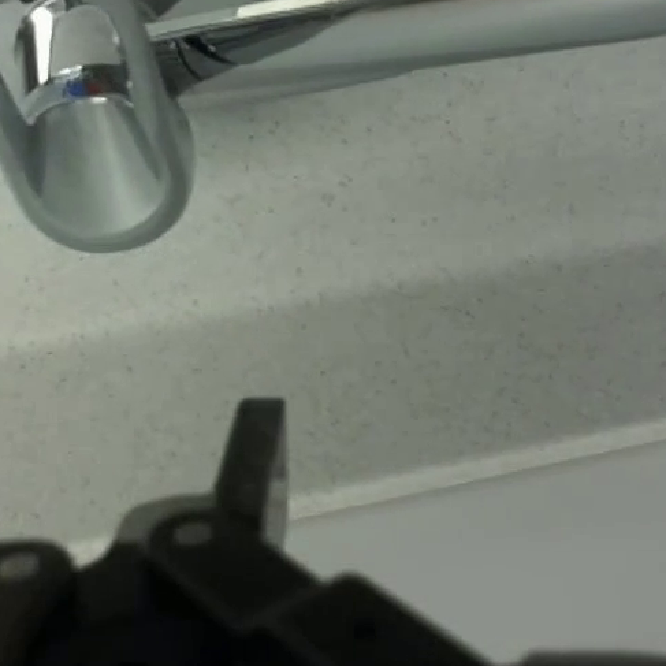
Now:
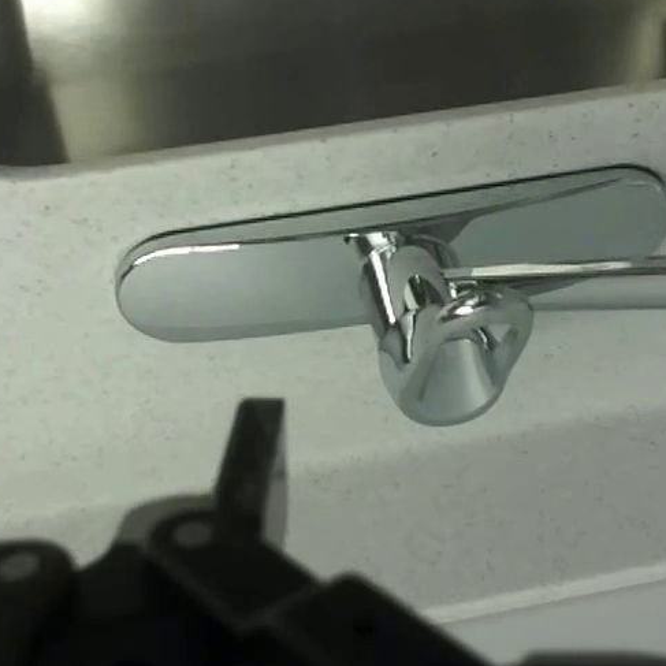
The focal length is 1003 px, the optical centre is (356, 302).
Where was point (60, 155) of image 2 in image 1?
out of view
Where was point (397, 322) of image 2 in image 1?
[42, 100]
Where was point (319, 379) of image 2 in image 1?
[5, 222]
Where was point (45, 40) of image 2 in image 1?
out of view
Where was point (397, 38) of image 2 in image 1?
out of view
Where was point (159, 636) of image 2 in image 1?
on the gripper
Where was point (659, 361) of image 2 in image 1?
[478, 209]
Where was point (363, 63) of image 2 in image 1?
out of view
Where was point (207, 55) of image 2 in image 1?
out of view
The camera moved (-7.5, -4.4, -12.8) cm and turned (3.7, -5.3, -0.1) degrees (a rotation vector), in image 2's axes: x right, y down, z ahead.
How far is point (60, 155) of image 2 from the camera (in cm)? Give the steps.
Same point in image 1: out of view, so can't triangulate
Depth ≈ 42.7 cm
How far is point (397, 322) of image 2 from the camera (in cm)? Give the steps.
Same point in image 1: (42, 100)
Lens distortion: small
With the camera's turn undone = (42, 100) rotated by (-3.7, 5.3, 0.1) degrees = (144, 170)
Parallax in x = 144 - 397 = -253 px
Pixels from centre = 144 - 356 = -212 px
Depth = (focal length * move right - pixels from centre * move ahead) / parallax = (1003 * (-7.5) - (-212) * (-12.8)) / (-253) = (-7522.5 - 2713.6) / (-253) = -10236.1 / (-253) = 40.5 cm
